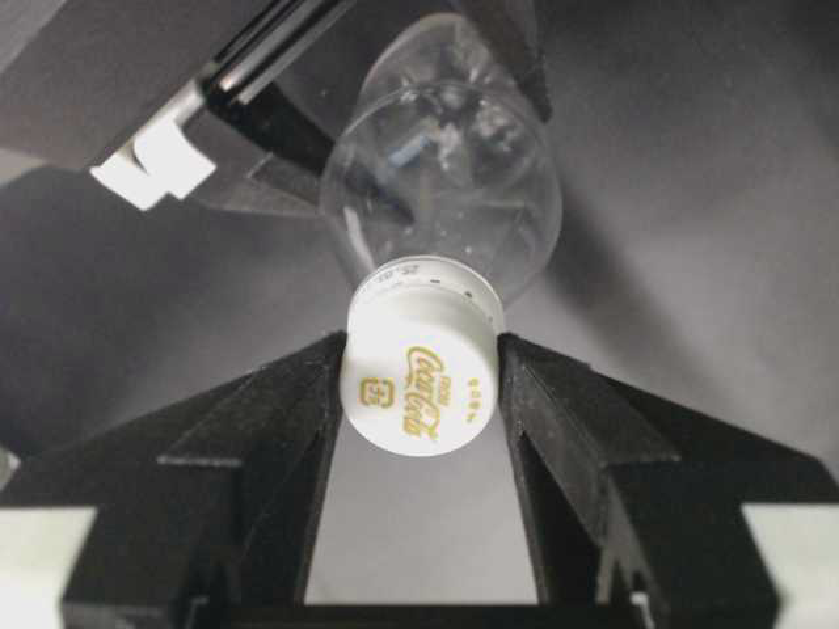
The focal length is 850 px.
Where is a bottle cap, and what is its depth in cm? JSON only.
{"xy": [426, 317], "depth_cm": 15.7}
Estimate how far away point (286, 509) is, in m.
0.120
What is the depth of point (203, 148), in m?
0.237
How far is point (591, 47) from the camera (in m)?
0.317
